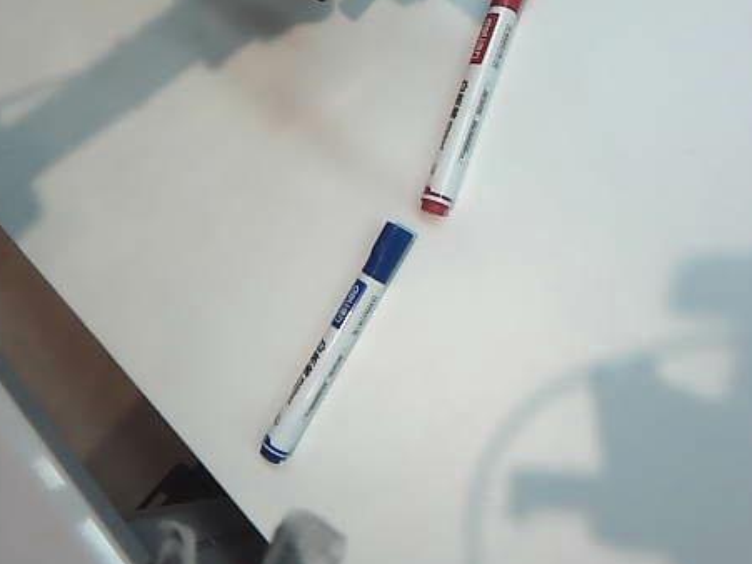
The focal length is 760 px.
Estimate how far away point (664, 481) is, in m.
0.352
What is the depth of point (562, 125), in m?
0.390
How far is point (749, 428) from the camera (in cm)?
34.3
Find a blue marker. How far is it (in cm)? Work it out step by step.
Pixel: (392, 242)
Endpoints: (270, 461), (402, 227)
Apparent size = √((402 - 270)² + (461 - 227)²) = 269 px
Real size ≈ 14.4 cm
Distance from the camera = focal length × real size / apparent size = 760 × 14.4 / 269 = 40.7 cm
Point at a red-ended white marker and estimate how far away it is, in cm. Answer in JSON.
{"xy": [492, 39], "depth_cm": 39.6}
